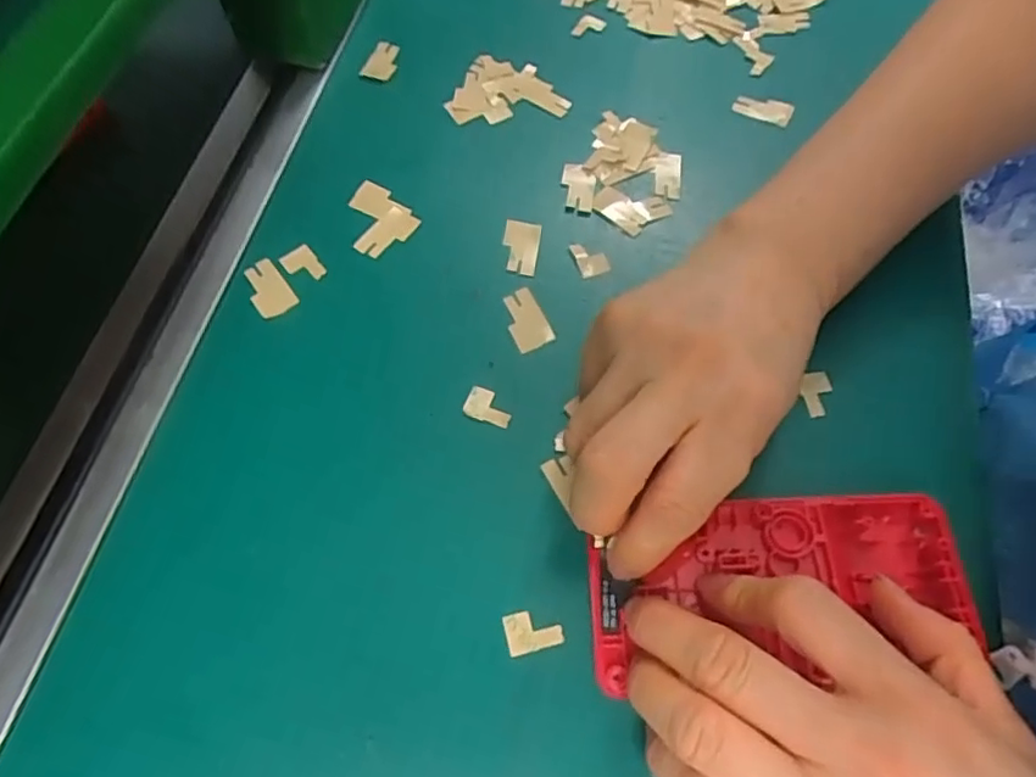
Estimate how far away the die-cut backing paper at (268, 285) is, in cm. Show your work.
Endpoints: (251, 266), (284, 314)
Real size ~ 2.4 cm
Apparent size = sqrt((284 - 251)**2 + (314 - 266)**2) = 58 px
Focal length ~ 710 px
Distance from the camera = focal length * real size / apparent size = 710 * 2.4 / 58 = 29.4 cm
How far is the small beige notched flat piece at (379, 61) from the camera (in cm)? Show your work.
Endpoints: (394, 44), (372, 80)
Real size ~ 2.1 cm
Apparent size = sqrt((394 - 372)**2 + (80 - 44)**2) = 42 px
Distance from the camera = focal length * real size / apparent size = 710 * 2.1 / 42 = 35.5 cm
